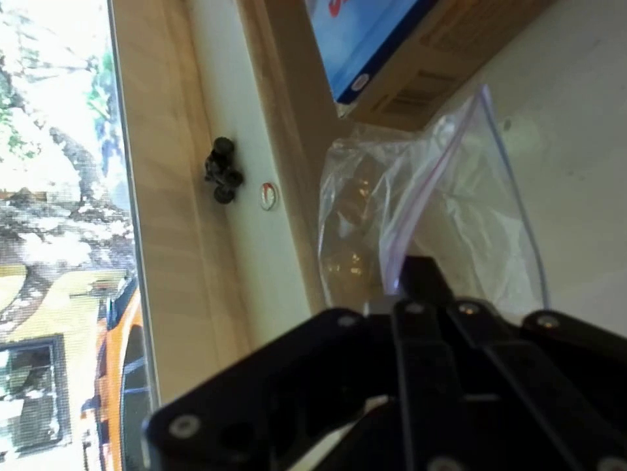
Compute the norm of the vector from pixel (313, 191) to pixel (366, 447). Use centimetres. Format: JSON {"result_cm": 20.5}
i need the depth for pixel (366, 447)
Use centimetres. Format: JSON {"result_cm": 8.3}
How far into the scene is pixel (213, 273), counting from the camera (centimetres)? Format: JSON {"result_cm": 31.8}
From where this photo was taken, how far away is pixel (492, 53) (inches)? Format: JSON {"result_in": 8.8}
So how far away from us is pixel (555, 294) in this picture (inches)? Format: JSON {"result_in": 8.1}
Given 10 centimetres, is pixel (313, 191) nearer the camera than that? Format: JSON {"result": false}
